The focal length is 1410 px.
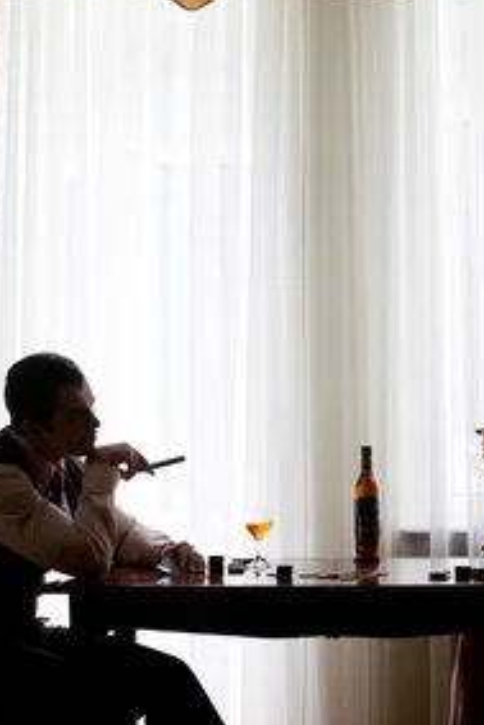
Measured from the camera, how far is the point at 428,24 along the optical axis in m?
3.99

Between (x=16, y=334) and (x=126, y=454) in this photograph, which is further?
(x=16, y=334)

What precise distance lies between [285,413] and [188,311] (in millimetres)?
398

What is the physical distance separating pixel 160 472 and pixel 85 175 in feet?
2.83

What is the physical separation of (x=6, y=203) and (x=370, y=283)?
1.05 meters

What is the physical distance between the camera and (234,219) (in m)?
3.99

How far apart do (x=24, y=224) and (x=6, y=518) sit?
134 centimetres

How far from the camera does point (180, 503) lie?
3.94 metres

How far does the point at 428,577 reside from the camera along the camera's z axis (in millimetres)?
2903

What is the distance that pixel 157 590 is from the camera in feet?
8.94

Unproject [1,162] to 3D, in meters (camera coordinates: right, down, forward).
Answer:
(-0.68, -0.56, 3.98)

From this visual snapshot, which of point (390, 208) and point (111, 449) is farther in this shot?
point (390, 208)

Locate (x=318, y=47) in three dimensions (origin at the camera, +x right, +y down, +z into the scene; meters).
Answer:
(0.22, -0.91, 4.02)

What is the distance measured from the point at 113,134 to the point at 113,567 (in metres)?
1.40

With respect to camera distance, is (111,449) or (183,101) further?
(183,101)

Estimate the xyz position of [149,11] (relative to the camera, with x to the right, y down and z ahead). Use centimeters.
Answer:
(-26, -101, 403)

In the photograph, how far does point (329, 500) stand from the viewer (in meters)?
3.97

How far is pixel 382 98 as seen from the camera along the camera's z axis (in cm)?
399

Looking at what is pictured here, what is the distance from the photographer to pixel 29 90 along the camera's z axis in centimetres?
399

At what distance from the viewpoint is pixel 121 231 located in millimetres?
3984

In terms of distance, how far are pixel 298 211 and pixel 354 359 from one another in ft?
1.48
